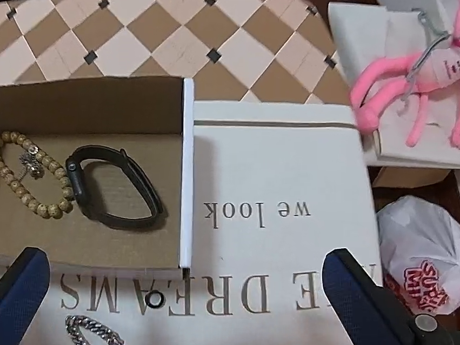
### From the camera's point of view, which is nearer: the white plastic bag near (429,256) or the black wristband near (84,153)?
Closer: the black wristband

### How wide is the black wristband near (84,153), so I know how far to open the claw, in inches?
Somewhere near 2.0 in.

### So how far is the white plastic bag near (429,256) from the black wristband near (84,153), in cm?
My estimate is 63.4 cm.

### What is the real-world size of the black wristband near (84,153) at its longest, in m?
I'd guess 0.073 m.

